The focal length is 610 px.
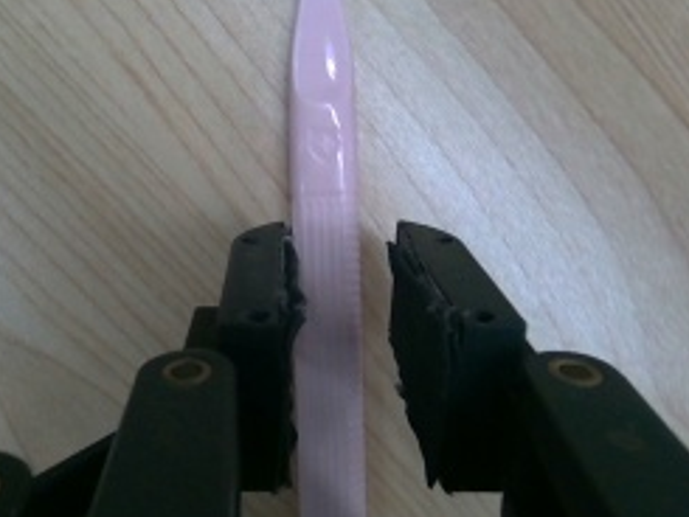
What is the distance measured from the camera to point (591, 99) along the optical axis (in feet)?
0.409

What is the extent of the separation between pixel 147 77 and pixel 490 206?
7.2 cm

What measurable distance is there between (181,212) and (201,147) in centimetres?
1.3

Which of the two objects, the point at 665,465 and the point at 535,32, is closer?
the point at 665,465

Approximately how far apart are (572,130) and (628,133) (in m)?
0.011

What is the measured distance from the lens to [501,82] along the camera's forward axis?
12.3 cm

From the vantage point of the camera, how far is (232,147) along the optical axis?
119 mm

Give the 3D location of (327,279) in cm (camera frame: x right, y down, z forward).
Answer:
(-0.3, 0.3, 9.9)

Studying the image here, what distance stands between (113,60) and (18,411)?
73 millimetres

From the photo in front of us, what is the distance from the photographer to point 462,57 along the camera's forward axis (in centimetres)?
12.2

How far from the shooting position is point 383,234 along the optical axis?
121mm

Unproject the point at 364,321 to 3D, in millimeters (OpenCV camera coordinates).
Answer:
(3, 10, 103)

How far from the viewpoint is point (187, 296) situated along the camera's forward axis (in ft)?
0.392

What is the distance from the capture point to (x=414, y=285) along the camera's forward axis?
0.086 m

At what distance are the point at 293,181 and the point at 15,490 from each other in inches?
3.04

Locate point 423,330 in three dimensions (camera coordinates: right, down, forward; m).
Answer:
(0.010, 0.010, 0.083)

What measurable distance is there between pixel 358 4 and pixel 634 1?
0.055 meters

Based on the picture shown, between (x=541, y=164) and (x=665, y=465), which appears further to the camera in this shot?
(x=541, y=164)

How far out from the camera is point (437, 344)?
0.078 meters

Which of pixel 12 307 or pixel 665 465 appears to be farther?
pixel 12 307

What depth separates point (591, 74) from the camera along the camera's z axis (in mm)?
125
